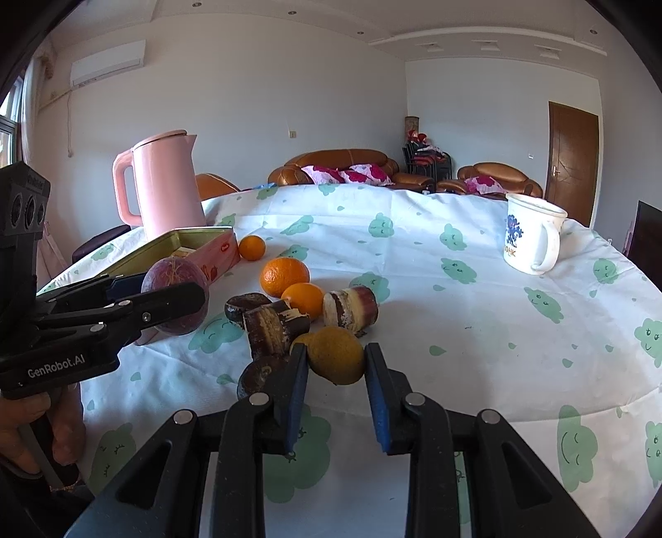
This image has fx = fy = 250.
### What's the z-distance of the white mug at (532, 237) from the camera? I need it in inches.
9.9

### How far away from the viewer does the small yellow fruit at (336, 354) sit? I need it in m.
0.106

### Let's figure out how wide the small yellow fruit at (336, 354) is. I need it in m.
0.024

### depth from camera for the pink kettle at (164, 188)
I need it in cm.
37.4

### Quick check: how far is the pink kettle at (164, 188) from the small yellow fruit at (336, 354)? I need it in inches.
18.4

